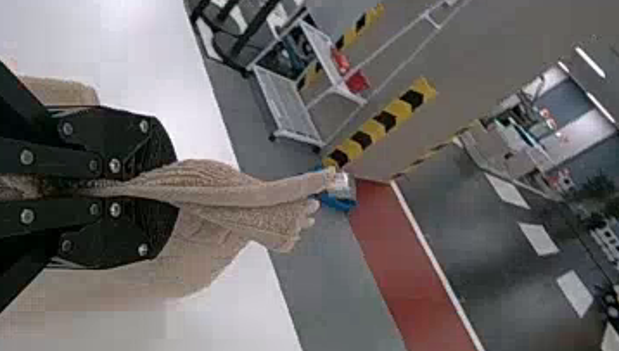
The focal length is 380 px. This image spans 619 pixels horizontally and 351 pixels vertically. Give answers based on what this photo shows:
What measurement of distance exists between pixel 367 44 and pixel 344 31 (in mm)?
232

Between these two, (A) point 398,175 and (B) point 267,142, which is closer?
(B) point 267,142

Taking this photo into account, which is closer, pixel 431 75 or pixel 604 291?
pixel 431 75

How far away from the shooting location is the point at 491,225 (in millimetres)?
4528

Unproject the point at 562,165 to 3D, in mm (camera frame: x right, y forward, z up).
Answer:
(7328, 10850, 301)

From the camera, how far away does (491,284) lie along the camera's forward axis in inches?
132.63

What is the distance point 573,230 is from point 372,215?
912.4cm

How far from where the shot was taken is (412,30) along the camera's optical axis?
211.2 centimetres

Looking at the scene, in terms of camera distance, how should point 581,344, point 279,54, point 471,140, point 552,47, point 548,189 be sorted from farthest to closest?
point 548,189 → point 471,140 → point 581,344 → point 279,54 → point 552,47

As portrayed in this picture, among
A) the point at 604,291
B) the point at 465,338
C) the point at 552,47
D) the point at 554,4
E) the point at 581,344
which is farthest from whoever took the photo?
the point at 604,291

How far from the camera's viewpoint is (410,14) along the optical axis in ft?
7.04

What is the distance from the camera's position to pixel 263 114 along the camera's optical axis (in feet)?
7.39

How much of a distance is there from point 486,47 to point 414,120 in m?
0.54

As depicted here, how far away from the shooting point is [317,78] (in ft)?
8.33

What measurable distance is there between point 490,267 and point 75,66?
392.8cm

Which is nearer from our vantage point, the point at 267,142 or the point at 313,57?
the point at 267,142

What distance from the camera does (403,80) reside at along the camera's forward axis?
210.7 cm

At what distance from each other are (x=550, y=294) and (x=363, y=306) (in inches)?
155.74

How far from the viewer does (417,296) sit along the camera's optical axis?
7.593ft

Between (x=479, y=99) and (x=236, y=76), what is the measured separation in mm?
1503

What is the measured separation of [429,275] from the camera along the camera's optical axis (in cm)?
259.2

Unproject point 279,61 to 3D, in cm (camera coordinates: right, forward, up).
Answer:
(-22.0, 275.0, 83.0)

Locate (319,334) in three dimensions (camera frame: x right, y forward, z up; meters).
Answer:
(0.040, 1.551, -0.665)
